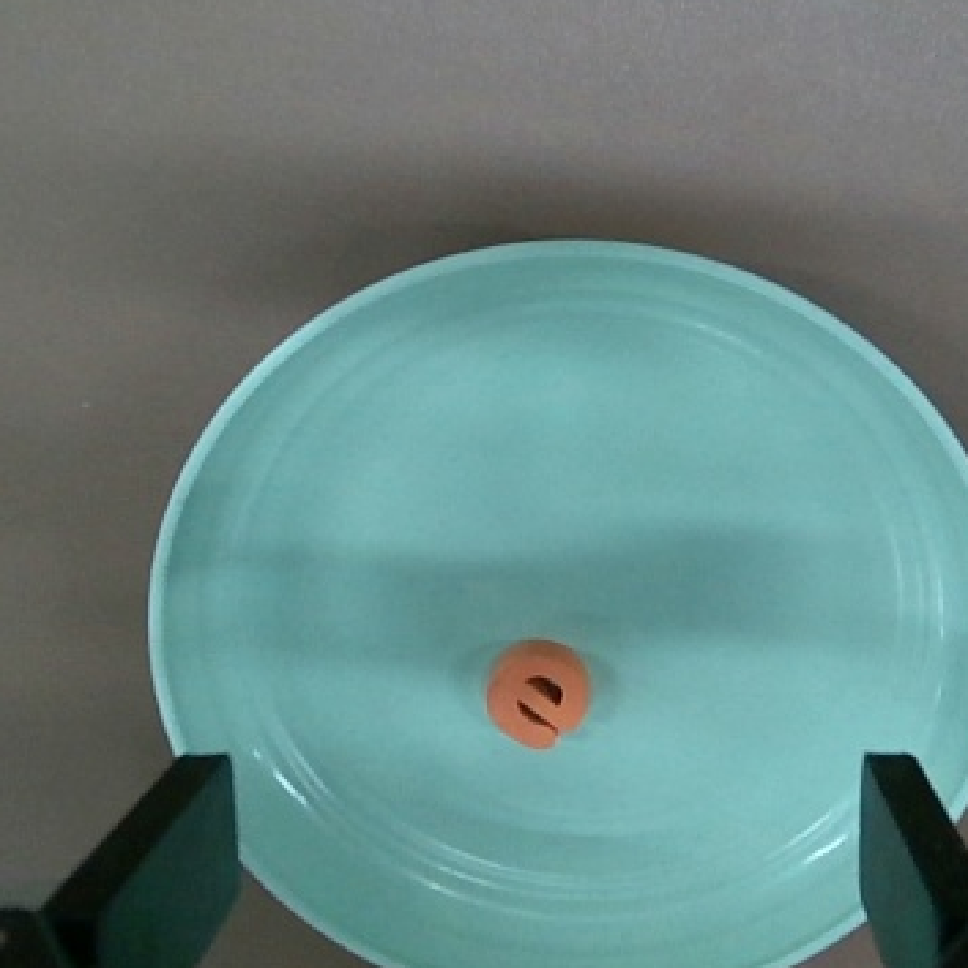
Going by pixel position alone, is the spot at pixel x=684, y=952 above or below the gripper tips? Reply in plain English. In the shot, the spot at pixel x=684, y=952 is below the gripper tips.
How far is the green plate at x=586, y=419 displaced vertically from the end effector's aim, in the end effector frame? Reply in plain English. Aligning the fingers with the green plate, as seen in the wrist camera, takes a vertical move of 44 millimeters up.
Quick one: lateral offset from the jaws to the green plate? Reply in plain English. The sideways correction needed to align the end effector with the green plate is 3 millimeters to the right.
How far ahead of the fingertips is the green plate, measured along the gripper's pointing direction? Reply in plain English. In the gripper's forward direction, the gap from the tips to the green plate measures 89 millimeters.
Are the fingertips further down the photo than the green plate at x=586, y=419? Yes.
